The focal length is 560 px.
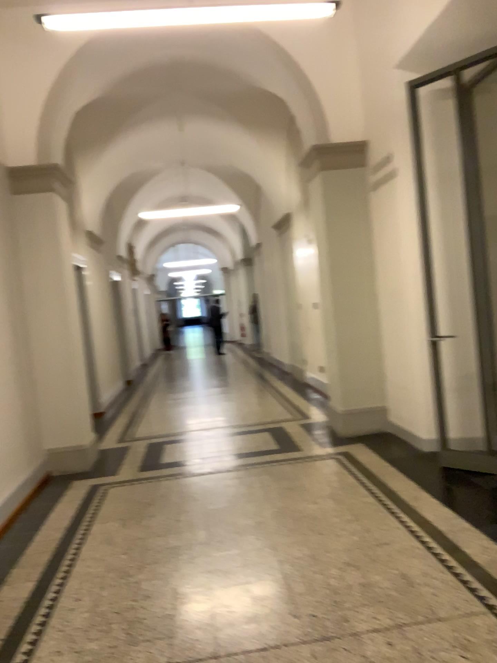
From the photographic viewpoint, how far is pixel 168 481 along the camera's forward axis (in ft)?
16.0

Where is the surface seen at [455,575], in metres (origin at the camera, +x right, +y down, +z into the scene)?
(1.04, 1.24, 2.83)

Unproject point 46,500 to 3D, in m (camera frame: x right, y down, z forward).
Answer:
(-1.68, 1.41, 4.63)

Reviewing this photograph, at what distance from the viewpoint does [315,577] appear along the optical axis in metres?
2.93

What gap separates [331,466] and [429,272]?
1.86 meters

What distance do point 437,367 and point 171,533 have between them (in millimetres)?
2504

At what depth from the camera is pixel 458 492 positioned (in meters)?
3.94

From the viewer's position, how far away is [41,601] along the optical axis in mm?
2979

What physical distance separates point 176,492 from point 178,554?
1226 millimetres

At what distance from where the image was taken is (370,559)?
10.1 feet

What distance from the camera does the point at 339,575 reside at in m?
2.93

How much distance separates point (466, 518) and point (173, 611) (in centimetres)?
190

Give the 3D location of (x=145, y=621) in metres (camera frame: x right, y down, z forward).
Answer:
(-0.50, 1.40, 2.67)

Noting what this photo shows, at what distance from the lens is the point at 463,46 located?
4031 mm

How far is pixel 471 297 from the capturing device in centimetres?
464

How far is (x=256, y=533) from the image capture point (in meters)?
3.59
